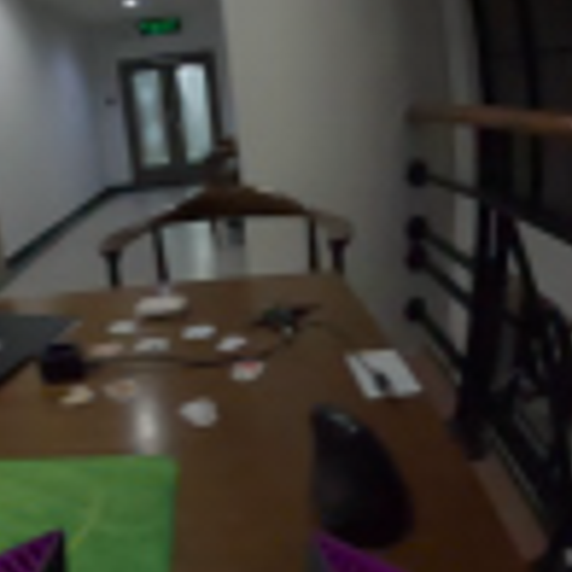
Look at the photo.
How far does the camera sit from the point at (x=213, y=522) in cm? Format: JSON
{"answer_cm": 34}
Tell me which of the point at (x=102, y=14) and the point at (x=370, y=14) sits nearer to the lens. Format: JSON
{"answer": "point at (x=370, y=14)"}
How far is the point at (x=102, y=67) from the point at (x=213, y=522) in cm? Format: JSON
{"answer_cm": 707}
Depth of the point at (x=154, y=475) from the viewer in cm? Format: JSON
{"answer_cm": 39}
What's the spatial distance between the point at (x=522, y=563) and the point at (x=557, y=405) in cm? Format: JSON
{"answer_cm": 71}
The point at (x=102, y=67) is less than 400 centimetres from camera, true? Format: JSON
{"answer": false}
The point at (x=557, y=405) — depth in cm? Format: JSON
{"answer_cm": 89}
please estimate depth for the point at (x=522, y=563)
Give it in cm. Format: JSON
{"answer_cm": 29}
